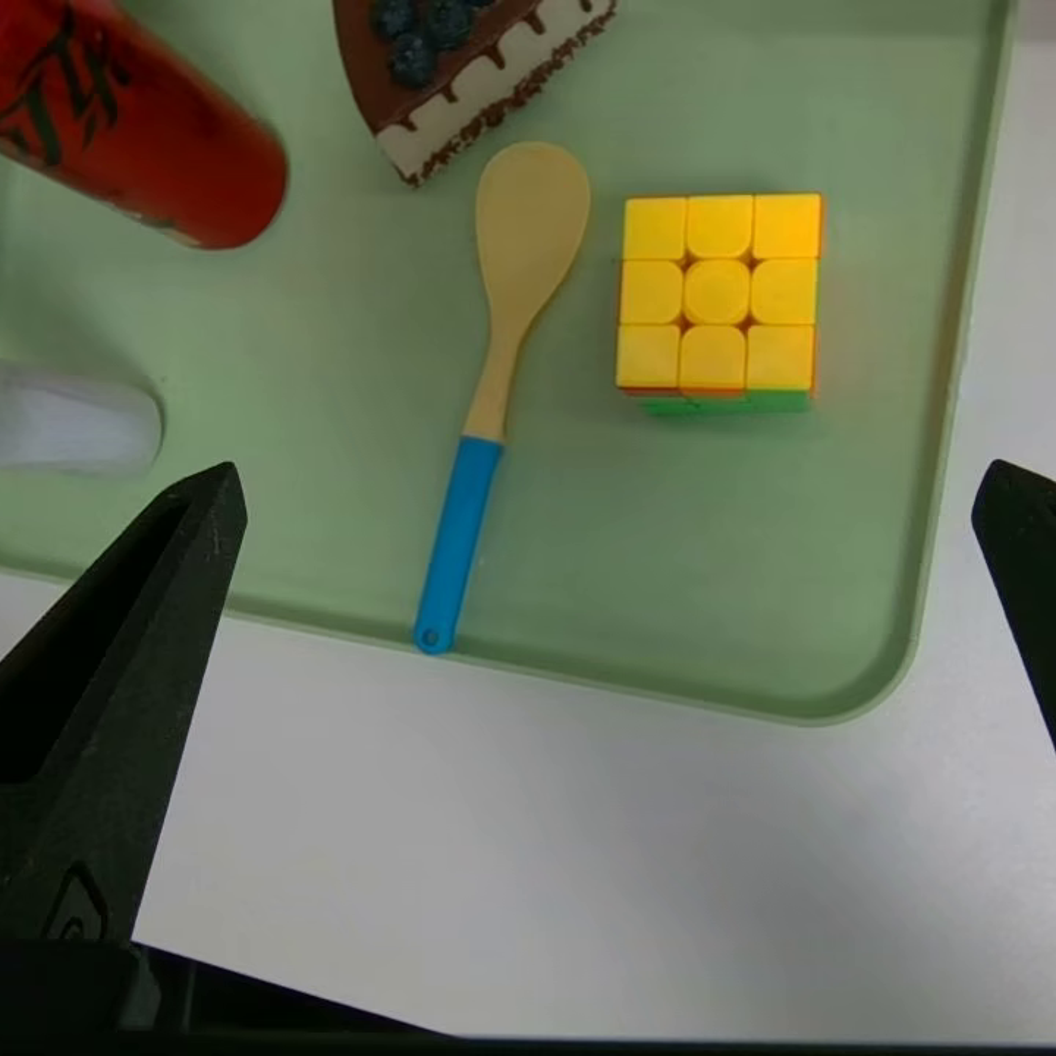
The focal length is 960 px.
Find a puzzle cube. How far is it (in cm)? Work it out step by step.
Pixel: (722, 251)
Opposite edges: (621, 305), (816, 305)
Size in pixels = 816 - 621 = 195 px
Real size ≈ 5.4 cm
Depth = focal length * real size / size in pixels = 960 * 5.4 / 195 = 26.6 cm
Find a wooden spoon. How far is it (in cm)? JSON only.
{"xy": [533, 185], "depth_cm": 32.9}
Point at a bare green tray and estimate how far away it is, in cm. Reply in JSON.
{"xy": [701, 555], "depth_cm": 32.5}
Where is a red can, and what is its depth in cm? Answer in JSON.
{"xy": [50, 78], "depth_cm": 25.1}
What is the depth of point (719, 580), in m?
0.324
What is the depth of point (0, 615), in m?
0.404
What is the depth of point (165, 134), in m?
0.296
